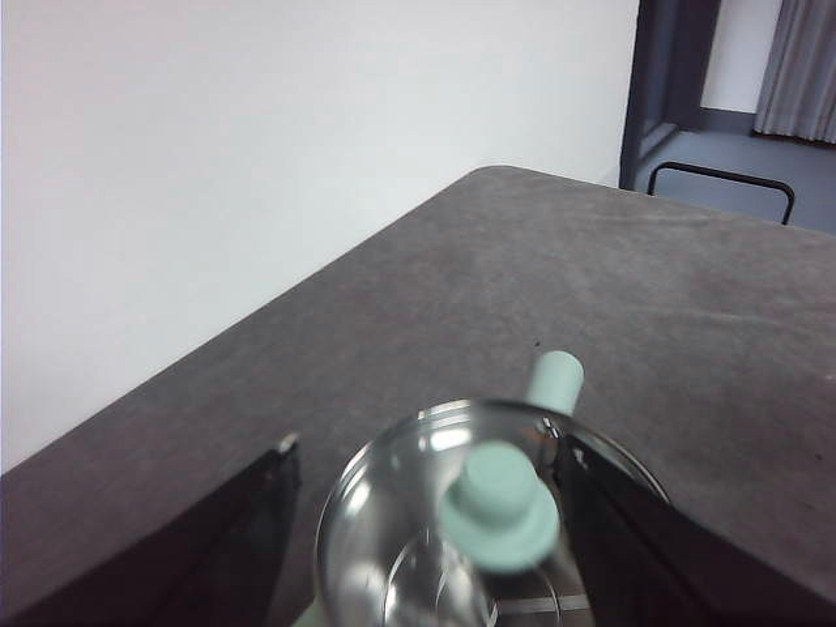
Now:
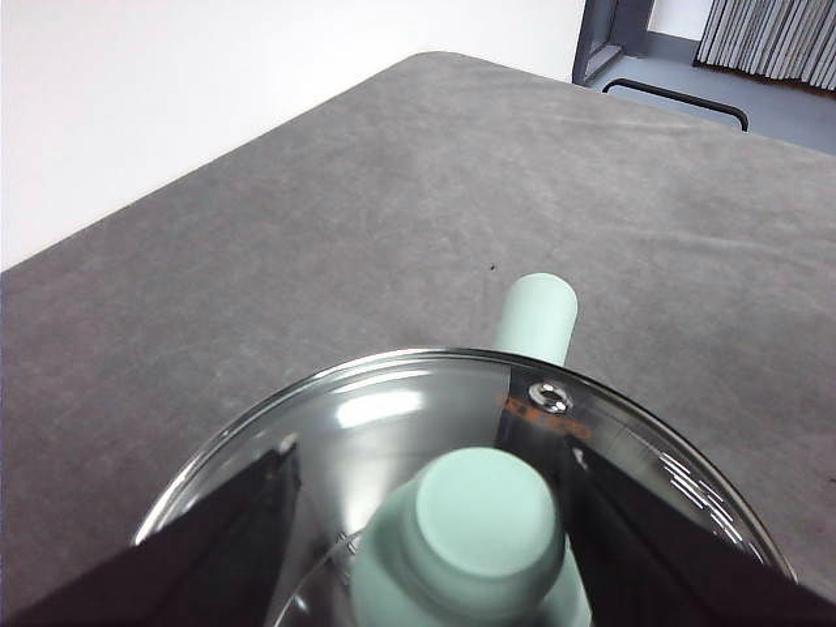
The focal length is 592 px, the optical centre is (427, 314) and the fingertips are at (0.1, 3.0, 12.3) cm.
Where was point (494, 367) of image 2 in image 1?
[518, 412]
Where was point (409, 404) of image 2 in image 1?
[468, 436]
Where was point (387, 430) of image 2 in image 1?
[455, 451]
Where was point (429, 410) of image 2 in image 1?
[480, 438]
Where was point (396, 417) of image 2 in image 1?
[461, 444]
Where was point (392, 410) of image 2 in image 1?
[458, 441]
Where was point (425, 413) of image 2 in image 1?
[478, 439]
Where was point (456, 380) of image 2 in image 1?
[496, 420]
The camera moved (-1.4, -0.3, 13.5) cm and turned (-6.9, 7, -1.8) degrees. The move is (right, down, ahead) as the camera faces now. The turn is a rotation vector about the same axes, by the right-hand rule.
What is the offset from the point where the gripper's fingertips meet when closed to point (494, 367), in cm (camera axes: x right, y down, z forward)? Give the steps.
Same point in image 1: (518, 412)
Lens distortion: small
With the camera's turn undone = (518, 412) rotated by (6.9, -7, 1.8) degrees = (442, 341)
Disparity in x = 442 − 494 = -52 px
Pixels from centre = 442 − 427 = 15 px
Depth = (focal length × move right − pixels from centre × move ahead) / disparity = (592 × (-1.4) − 15 × 13.5) / (-52) = (-828.8 − 202.5) / (-52) = -1031.3 / (-52) = 19.8 cm
Right of the camera = (x − centre x) × depth / focal length = (494 − 427) × 19.8 / 592 = 2.2 cm
Down from the camera = (y − centre y) × depth / focal length = (367 − 314) × 19.8 / 592 = 1.8 cm
Offset = (right, down, depth) − fingertips = (2.2, 1.8, 19.8) − (0.1, 3.0, 12.3) = (2.1, -1.2, 7.5) cm
Between the fingers? no
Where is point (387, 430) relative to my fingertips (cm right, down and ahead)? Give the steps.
Same point in image 1: (455, 451)
Lens distortion: small
With the camera's turn undone = (455, 451) rotated by (6.9, -7, 1.8) degrees = (380, 377)
Disparity in y = 377 − 430 = -53 px
Pixels from centre = 377 − 314 = 63 px
Depth = (focal length × move down − pixels from centre × move ahead) / disparity = (592 × (-0.3) − 63 × 13.5) / (-53) = (-177.6 − 850.5) / (-53) = -1028.1 / (-53) = 19.4 cm
Right of the camera = (x − centre x) × depth / focal length = (387 − 427) × 19.4 / 592 = -1.3 cm
Down from the camera = (y − centre y) × depth / focal length = (430 − 314) × 19.4 / 592 = 3.8 cm
Offset = (right, down, depth) − fingertips = (-1.3, 3.8, 19.4) − (0.1, 3.0, 12.3) = (-1.4, 0.8, 7.1) cm
Between the fingers? no
